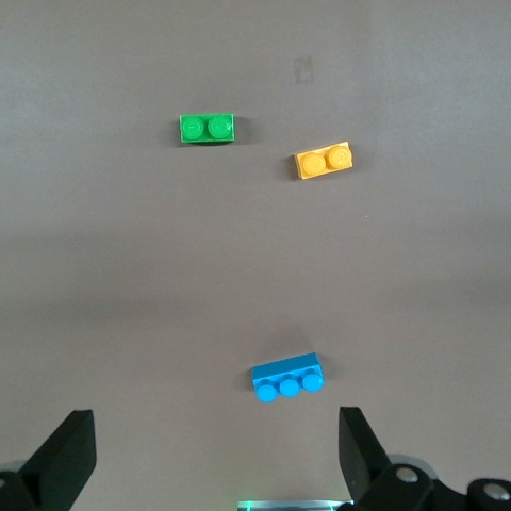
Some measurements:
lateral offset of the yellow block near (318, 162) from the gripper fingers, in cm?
Right by 9.7 cm
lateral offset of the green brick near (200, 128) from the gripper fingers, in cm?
Left by 4.1 cm
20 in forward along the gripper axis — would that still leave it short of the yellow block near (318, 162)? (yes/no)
No
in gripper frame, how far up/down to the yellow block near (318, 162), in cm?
Up by 14.8 cm
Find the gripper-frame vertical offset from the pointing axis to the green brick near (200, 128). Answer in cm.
Up by 18.5 cm
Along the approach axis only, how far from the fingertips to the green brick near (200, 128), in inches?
12.7 in
